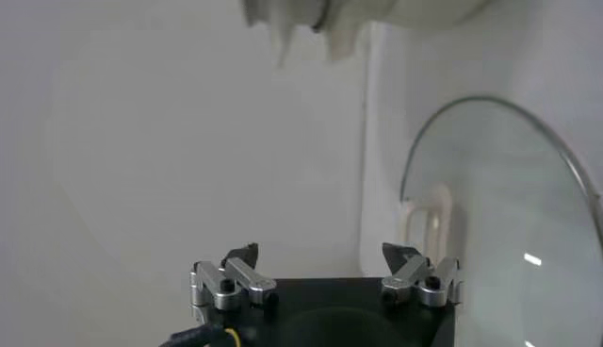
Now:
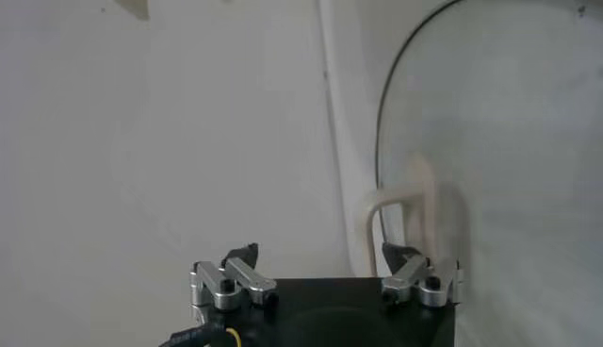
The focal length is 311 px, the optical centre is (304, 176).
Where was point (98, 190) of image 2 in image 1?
[166, 169]
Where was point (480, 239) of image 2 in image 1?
[476, 240]
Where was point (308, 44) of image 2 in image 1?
[355, 80]
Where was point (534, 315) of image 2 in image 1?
[502, 285]
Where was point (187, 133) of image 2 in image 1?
[246, 135]
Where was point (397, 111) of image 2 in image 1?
[428, 150]
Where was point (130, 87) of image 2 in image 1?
[209, 91]
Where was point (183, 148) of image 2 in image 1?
[240, 146]
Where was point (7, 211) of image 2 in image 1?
[90, 175]
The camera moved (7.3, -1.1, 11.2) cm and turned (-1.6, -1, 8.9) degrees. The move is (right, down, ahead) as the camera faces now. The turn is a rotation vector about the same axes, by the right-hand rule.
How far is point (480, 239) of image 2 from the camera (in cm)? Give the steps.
Match in image 1: (476, 240)
Lens distortion: small
Corrected for the turn = (476, 240) rotated by (1.6, 1, -8.9) degrees = (490, 204)
Parallax in y = 204 - 239 = -35 px
Pixels from centre = 204 - 176 = 28 px
Depth = (focal length * move down - pixels from centre * move ahead) / parallax = (311 * (-1.1) - 28 * 11.2) / (-35) = (-342.1 - 313.6) / (-35) = -655.7 / (-35) = 18.7 cm
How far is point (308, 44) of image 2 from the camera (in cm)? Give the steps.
Match in image 1: (355, 80)
Lens distortion: small
Corrected for the turn = (355, 80) rotated by (1.6, 1, -8.9) degrees = (345, 63)
Parallax in x = 345 - 308 = 37 px
Pixels from centre = 345 - 304 = 41 px
Depth = (focal length * move right - pixels from centre * move ahead) / parallax = (311 * 7.3 - 41 * 11.2) / 37 = (2270.3 - 459.2) / 37 = 1811.1 / 37 = 48.9 cm
